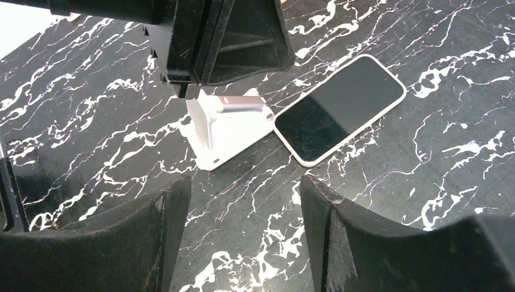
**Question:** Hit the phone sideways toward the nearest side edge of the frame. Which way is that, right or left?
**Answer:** right

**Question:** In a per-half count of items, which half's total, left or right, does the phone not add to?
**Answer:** left

